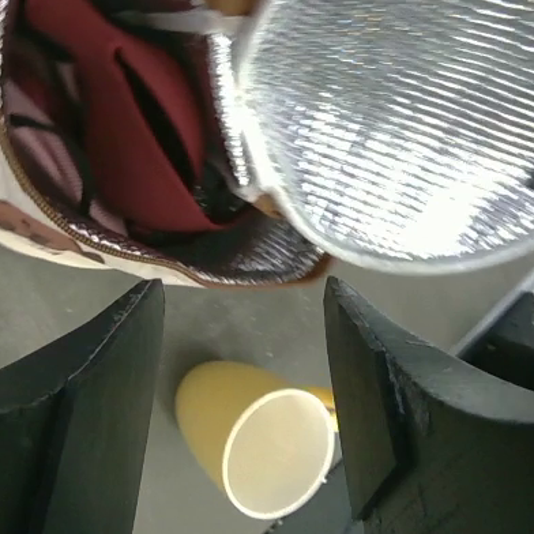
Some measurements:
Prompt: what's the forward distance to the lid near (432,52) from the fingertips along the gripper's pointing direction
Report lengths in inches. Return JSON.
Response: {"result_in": 3.8}

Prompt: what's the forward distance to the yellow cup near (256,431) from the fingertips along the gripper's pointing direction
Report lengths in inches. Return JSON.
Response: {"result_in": 2.0}

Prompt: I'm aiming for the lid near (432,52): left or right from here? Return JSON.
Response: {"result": "right"}

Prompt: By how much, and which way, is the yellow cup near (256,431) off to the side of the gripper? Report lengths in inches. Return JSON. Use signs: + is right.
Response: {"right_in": 0.5}

